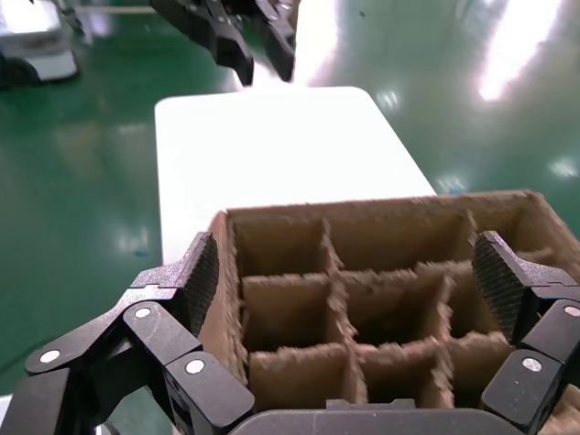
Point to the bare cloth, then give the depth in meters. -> Not in frame.
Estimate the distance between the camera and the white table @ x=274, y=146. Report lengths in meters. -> Approx. 0.95 meters.
